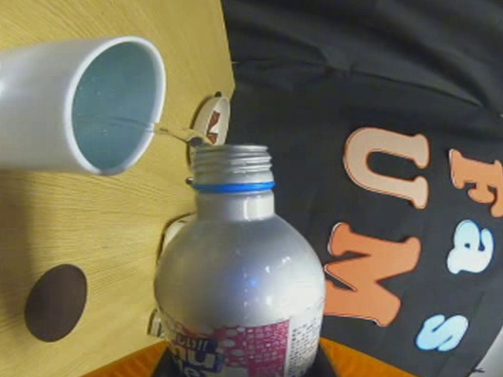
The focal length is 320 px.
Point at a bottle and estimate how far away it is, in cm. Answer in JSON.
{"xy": [239, 295], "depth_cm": 9.1}
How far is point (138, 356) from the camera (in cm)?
11.7
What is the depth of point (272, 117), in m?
0.92
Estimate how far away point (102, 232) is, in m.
0.39
